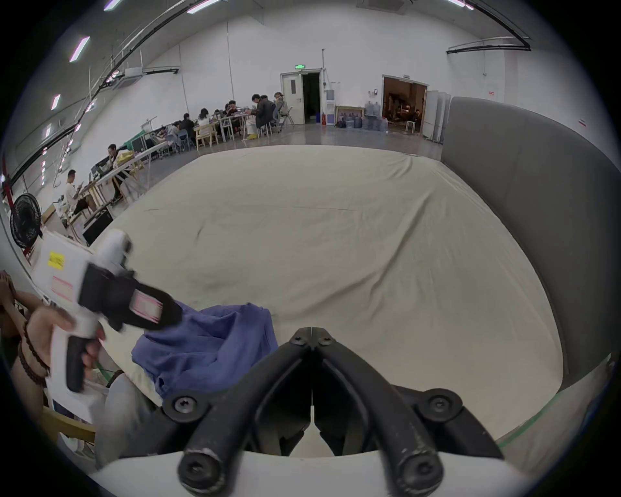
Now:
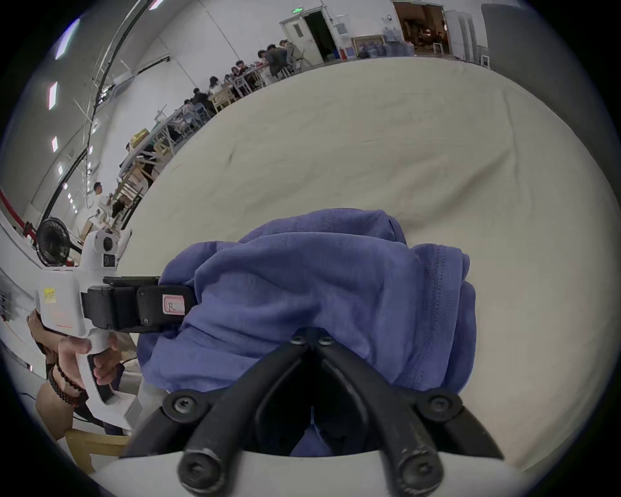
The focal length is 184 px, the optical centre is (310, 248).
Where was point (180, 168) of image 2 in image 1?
[156, 214]
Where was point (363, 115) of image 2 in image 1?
[293, 229]
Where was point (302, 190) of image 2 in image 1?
[240, 283]
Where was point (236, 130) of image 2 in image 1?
[207, 200]
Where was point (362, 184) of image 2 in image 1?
[272, 288]
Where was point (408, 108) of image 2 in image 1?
[326, 226]
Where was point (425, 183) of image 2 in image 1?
[306, 293]
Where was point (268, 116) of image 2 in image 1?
[233, 199]
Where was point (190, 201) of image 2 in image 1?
[165, 258]
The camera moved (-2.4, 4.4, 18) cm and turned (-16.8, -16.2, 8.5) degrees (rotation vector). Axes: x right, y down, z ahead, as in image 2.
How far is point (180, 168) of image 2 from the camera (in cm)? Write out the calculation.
Same point in image 1: (156, 214)
Lens distortion: too large to triangulate
Depth by eye: about 54.3 cm
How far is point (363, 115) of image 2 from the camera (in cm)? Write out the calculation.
Same point in image 1: (293, 229)
Lens distortion: too large to triangulate
Depth by eye: about 26.3 cm
